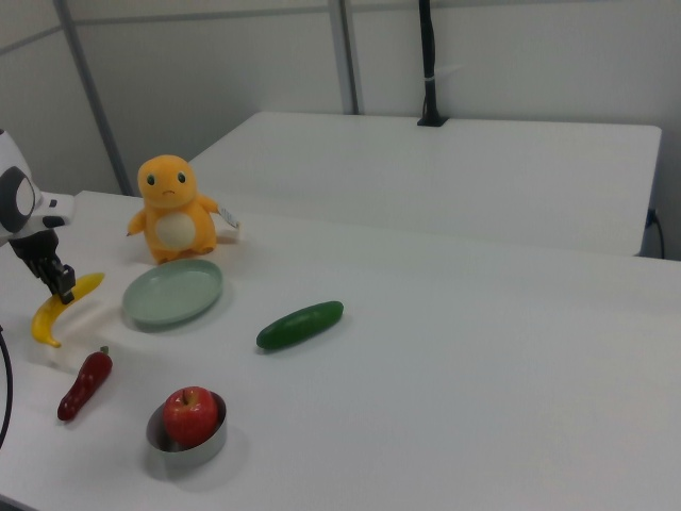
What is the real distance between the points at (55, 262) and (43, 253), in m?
0.031
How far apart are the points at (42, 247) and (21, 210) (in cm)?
15.1
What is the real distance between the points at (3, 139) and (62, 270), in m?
0.253
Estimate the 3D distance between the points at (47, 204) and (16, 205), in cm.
12.6
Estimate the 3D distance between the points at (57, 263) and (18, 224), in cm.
17.8
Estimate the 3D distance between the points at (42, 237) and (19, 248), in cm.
4.1
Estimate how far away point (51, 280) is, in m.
1.172
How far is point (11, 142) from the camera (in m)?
1.020
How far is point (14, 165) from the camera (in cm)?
101.6
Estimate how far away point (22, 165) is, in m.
1.041
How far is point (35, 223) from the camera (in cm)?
107.8
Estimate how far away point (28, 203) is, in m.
1.004
